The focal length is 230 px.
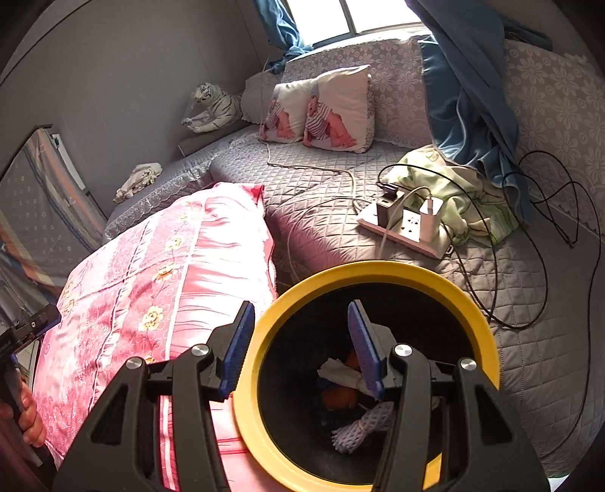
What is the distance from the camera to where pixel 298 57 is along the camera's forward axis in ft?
3.77

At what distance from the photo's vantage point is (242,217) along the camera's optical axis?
0.49m

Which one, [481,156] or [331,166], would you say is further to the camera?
[331,166]

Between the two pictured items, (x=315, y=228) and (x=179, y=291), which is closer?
(x=179, y=291)

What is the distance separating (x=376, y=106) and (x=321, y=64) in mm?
495

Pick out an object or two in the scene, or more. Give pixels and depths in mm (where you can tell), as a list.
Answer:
- green cloth [465,189]: 388 mm
- pink-covered table [151,288]: 319 mm
- white foam net [363,428]

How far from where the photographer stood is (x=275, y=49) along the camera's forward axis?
157.0 cm

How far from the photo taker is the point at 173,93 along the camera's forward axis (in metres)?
1.69

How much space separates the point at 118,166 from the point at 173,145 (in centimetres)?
63.3

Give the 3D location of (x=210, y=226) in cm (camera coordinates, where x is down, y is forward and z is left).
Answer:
(-4.0, 43.4, 18.2)

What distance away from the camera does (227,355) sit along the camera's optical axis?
0.08 metres

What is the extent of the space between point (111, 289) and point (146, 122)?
2170mm

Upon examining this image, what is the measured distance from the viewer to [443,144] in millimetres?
494

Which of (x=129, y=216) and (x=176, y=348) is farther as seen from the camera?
(x=129, y=216)

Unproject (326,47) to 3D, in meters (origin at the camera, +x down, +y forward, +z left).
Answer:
(-1.130, 0.958, -0.138)

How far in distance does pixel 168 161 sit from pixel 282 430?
2.47 metres

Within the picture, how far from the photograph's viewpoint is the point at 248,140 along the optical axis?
1.43 m

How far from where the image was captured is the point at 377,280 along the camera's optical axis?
272mm
